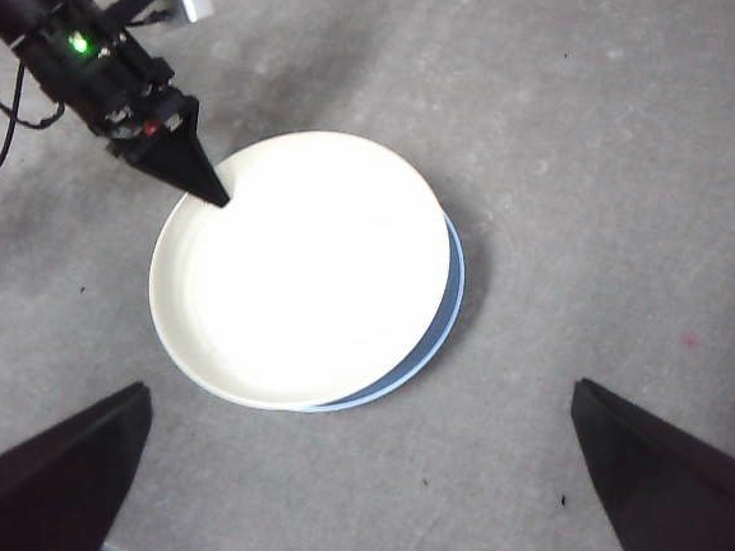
The white plate near (292,293) measures 19.9 centimetres across.
distance from the white plate near (292,293) to the blue plate near (440,327) is roughly 10.8 centimetres
From where the picture was taken, the blue plate near (440,327) is about 38.2 centimetres away.
